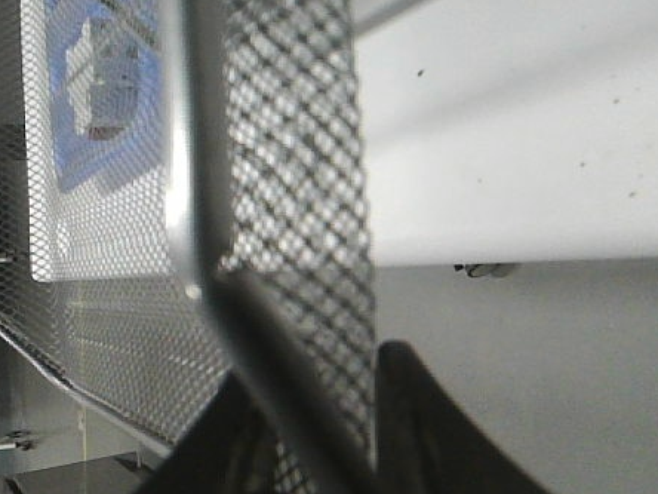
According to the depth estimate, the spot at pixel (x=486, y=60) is 20.8cm from the camera.
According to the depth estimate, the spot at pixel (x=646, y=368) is 93.6cm from the camera.
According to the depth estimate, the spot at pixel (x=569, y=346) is 100.4cm from the camera.
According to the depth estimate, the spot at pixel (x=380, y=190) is 25.4cm from the camera.
